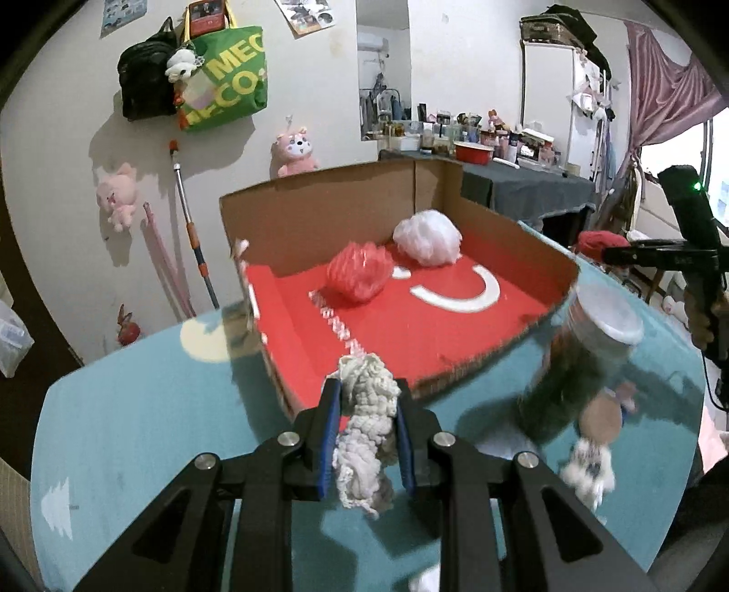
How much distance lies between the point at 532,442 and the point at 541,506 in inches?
7.31

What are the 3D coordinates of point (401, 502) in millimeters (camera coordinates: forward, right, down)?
(162, 25, 130)

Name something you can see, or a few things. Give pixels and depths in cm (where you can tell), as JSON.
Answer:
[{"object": "red mesh puff", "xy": [360, 271]}, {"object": "open cardboard box", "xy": [319, 219], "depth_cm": 35.5}, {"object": "brown disc", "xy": [599, 417]}, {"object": "white mesh puff", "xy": [427, 237]}, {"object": "small white plush", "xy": [588, 474]}]

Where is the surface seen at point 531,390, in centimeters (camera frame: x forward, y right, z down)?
(18.4, 12.9, 5.8)

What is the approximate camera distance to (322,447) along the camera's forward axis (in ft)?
0.239

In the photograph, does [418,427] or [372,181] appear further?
[372,181]

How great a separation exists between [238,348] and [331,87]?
46.05 inches

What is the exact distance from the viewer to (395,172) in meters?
0.367

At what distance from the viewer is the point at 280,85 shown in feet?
2.587

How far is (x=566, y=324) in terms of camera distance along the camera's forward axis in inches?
5.77

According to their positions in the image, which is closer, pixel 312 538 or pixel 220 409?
pixel 312 538

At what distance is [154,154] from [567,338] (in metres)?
1.249

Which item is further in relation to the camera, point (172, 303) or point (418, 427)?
point (172, 303)

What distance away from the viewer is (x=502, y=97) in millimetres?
1248

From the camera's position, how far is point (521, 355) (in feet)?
0.852

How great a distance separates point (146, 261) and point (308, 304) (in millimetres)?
1068

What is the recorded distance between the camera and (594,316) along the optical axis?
0.393 feet

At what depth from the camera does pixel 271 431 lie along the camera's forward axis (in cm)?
20.8
